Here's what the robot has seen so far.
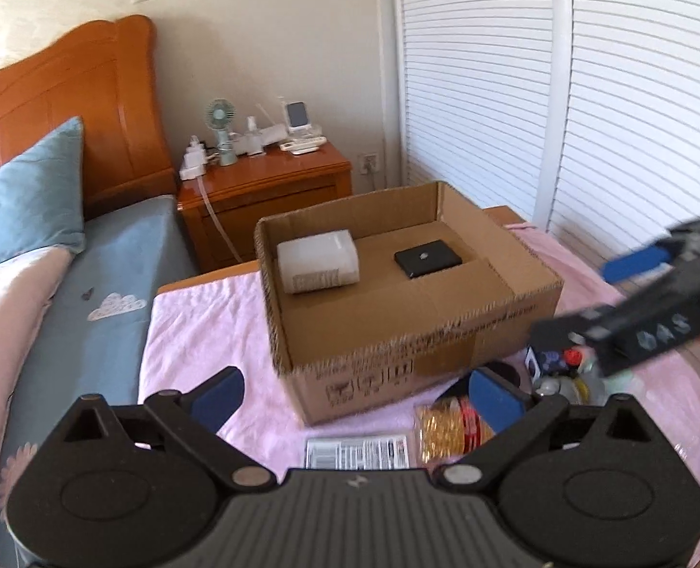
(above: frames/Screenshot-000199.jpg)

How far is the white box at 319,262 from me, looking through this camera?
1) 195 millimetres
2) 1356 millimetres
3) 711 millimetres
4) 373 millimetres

4

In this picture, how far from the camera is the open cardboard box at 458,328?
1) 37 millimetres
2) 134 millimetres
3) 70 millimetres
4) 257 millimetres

4

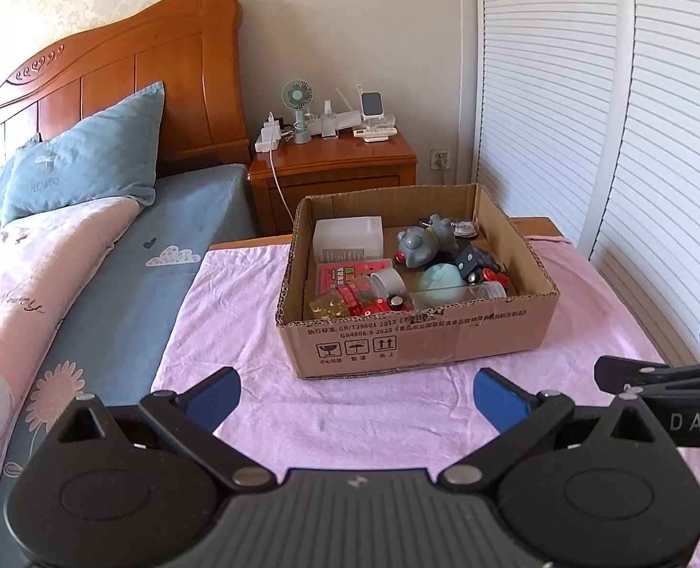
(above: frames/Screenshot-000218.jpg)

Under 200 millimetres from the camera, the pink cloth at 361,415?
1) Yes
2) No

2

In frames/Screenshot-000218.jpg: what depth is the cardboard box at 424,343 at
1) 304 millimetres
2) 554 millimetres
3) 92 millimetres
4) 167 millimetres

1

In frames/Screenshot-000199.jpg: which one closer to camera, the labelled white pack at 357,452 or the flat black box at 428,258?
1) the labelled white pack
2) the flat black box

1

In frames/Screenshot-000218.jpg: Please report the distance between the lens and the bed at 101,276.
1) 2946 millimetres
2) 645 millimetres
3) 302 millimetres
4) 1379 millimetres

2

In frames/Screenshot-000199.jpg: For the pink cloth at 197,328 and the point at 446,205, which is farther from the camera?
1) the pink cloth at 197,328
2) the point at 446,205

2

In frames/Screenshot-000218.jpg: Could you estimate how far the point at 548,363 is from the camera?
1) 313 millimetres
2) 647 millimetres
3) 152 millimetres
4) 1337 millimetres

1

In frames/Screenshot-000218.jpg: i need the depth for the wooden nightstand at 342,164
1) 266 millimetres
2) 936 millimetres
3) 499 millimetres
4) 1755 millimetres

2

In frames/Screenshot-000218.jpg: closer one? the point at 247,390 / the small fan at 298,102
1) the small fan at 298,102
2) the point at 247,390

2

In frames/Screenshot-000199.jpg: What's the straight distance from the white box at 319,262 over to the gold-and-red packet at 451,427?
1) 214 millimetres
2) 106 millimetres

1

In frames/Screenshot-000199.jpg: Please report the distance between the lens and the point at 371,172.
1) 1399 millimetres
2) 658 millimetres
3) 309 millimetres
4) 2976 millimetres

1

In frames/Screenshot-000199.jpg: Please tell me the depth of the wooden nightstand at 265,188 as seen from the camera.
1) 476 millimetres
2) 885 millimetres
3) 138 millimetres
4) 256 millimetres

2

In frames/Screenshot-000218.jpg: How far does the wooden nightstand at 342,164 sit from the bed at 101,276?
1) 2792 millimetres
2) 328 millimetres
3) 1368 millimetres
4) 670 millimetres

4

